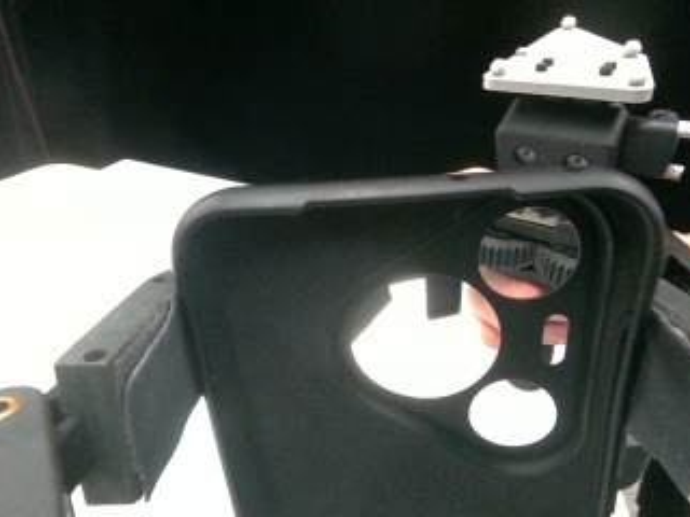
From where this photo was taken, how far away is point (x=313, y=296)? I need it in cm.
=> 7.8 centimetres
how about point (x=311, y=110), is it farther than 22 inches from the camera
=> yes
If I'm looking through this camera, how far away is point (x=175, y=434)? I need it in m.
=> 0.080 metres
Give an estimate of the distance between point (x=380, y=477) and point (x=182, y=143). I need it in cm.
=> 130.6 centimetres
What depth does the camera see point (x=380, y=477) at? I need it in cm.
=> 8.7 centimetres
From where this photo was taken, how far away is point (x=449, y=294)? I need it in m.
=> 0.191 metres
